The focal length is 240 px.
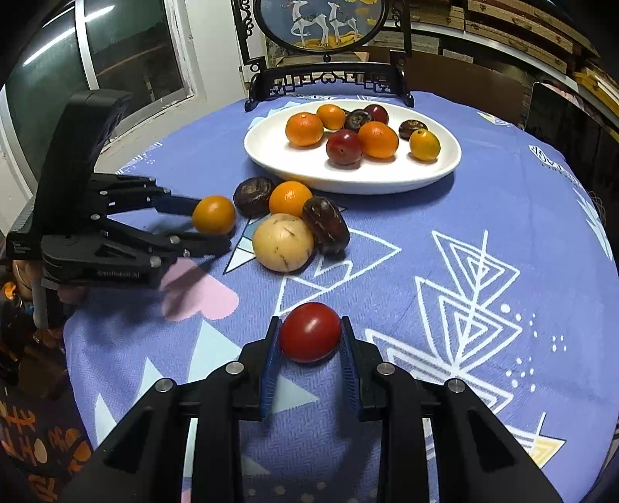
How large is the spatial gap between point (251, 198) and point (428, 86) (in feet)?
3.969

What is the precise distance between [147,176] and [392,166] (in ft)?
1.226

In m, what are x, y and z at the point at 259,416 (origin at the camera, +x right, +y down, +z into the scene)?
(-0.016, 0.047, 0.061)

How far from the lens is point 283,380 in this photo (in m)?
0.119

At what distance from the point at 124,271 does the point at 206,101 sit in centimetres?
149.4

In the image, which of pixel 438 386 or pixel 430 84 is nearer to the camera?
pixel 438 386

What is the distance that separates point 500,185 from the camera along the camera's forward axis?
8.34 inches

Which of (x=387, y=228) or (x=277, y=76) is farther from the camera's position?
(x=277, y=76)

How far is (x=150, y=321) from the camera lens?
14.8 cm

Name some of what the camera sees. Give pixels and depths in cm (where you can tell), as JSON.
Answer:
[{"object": "yellow-orange fruit", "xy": [214, 215], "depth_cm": 17.3}, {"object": "black stand", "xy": [325, 23]}, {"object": "red tomato", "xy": [310, 331], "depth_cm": 10.5}, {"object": "white plate", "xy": [387, 179], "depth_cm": 16.8}]

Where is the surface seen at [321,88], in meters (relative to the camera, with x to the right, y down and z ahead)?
(0.025, -0.437, 0.477)

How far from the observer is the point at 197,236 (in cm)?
15.5

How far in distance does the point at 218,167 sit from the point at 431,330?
30.1 cm

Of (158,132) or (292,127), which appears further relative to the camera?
(158,132)

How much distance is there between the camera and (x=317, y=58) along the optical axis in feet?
3.329

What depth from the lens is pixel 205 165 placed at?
0.295 metres

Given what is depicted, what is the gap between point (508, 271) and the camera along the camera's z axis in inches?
5.66

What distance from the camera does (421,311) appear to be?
137mm
